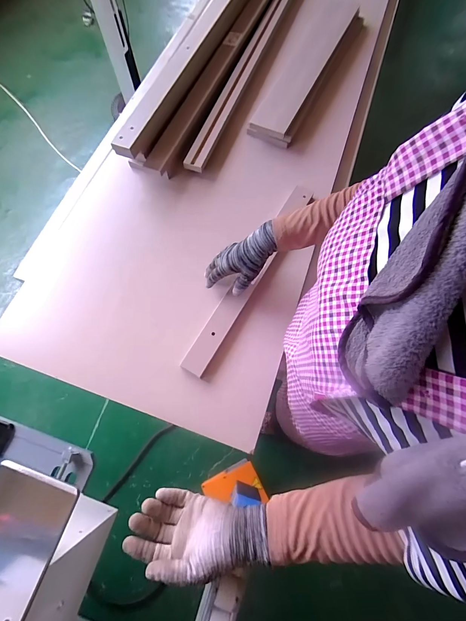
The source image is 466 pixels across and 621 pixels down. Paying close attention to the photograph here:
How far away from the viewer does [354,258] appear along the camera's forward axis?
30.6 cm

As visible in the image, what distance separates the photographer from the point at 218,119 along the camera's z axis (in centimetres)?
79.0

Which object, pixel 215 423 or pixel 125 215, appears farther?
pixel 125 215

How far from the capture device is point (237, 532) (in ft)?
1.223

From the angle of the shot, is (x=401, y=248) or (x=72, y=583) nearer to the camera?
(x=401, y=248)

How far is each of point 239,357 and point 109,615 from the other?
1.241 meters

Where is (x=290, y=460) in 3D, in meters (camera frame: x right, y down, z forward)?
(0.233, 0.605, 1.187)

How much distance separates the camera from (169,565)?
35.2 cm

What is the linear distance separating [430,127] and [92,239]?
0.765 meters

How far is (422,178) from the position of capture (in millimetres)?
264

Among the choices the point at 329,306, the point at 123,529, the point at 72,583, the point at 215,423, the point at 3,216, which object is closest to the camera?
the point at 329,306

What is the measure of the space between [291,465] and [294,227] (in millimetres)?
1019

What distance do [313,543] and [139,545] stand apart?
0.726 feet

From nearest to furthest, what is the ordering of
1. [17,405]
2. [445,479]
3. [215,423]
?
[445,479], [215,423], [17,405]

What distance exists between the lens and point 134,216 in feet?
2.675

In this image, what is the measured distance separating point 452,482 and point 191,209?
0.798 meters

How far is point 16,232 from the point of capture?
173.7 centimetres

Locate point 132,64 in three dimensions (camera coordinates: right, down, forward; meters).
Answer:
(-0.461, -1.127, 1.348)

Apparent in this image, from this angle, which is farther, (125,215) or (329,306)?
(125,215)

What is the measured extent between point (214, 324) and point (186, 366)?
10.3cm

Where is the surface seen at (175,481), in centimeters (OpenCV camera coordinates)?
(-23.3, 69.8, 120.4)

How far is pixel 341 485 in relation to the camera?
396 millimetres

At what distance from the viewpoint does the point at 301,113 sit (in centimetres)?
82.2
